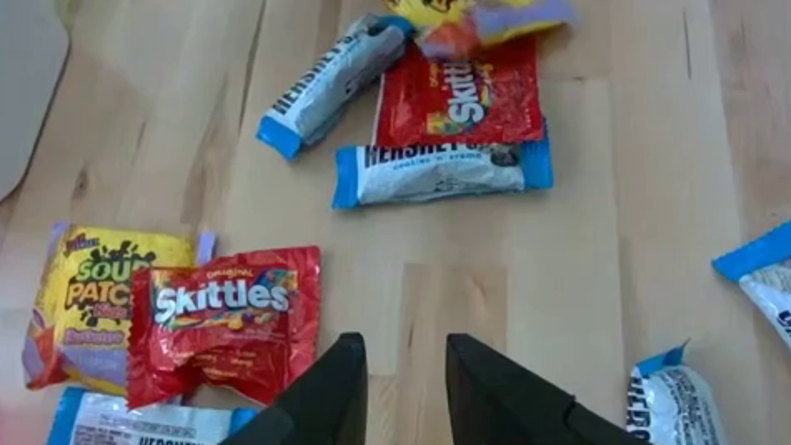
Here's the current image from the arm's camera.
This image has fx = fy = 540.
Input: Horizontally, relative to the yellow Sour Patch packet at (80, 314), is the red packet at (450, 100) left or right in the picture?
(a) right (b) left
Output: (a) right
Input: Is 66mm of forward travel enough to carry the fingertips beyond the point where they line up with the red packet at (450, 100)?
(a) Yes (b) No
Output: (b) No
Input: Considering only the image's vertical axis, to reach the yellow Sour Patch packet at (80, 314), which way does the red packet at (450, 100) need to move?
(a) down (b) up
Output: (a) down
